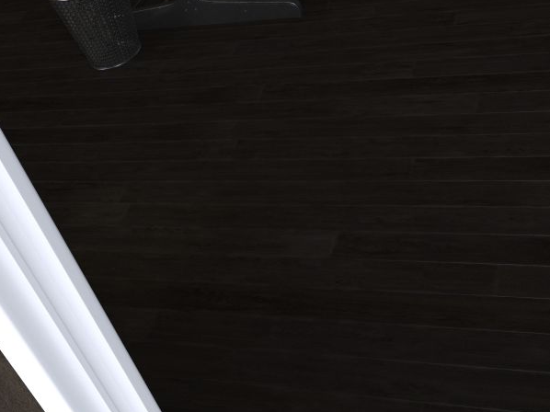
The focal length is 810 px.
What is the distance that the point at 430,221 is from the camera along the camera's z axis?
2.33 m

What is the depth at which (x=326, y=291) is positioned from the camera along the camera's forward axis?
223 centimetres

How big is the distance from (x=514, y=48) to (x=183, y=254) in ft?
4.51

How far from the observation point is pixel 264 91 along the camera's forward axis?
304 centimetres

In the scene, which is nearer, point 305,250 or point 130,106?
point 305,250

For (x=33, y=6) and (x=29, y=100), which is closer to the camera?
(x=29, y=100)

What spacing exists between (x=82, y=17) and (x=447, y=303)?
1971 millimetres

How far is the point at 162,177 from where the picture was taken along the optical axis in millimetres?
2802

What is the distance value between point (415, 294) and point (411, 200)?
37 centimetres

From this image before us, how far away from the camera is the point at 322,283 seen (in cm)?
226

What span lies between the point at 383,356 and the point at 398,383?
0.30 ft

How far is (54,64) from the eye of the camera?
11.9 ft

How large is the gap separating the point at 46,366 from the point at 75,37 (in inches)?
132

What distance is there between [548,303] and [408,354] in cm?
37

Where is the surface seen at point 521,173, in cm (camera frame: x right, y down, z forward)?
(72, -10, 239)

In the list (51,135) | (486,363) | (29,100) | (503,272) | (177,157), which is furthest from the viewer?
(29,100)

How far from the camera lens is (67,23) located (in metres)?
3.37

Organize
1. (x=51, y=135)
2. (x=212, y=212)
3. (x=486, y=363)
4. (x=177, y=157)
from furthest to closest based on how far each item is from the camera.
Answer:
(x=51, y=135) → (x=177, y=157) → (x=212, y=212) → (x=486, y=363)

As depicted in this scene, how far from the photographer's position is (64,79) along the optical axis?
11.5 ft

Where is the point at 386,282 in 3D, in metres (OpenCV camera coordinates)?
(0.30, 0.21, 2.20)

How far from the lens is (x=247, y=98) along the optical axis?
3.03 metres

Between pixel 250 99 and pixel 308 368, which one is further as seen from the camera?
pixel 250 99

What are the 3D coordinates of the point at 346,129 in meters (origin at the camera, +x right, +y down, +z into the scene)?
(0.24, -0.26, 2.75)
